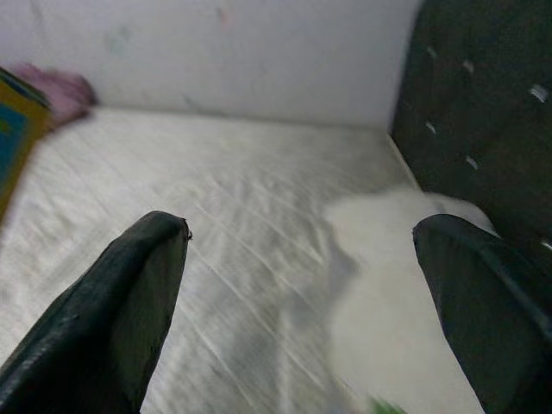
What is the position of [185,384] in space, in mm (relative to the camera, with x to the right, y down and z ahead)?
(-126, 252, 496)

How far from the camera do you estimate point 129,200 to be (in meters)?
0.897

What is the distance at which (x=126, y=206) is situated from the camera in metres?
0.872

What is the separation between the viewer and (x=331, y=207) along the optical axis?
74.2 centimetres

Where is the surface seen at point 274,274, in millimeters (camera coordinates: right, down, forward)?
(0, 138, 694)

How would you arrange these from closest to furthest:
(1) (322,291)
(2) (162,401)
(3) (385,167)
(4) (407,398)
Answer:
1. (4) (407,398)
2. (2) (162,401)
3. (1) (322,291)
4. (3) (385,167)

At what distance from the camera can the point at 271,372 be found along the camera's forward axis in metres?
0.523

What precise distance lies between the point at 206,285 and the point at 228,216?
23.5cm

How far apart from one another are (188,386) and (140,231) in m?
0.489

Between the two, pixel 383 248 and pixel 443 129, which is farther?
pixel 443 129

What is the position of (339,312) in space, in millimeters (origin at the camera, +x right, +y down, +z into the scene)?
(87, 146, 477)

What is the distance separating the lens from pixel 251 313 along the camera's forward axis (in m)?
0.610

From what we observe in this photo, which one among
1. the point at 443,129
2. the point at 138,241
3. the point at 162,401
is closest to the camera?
the point at 138,241

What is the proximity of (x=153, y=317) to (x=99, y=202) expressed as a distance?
0.905m

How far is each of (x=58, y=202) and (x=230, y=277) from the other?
514mm

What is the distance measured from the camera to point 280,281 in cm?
67.9

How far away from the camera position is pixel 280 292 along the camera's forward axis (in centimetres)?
65.6

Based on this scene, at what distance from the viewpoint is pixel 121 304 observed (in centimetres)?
6.2

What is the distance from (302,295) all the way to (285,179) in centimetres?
44.4

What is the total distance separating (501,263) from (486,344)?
0.69 inches

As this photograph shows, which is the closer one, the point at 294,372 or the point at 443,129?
the point at 294,372

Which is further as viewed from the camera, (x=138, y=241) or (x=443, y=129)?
(x=443, y=129)

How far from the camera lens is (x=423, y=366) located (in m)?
0.369
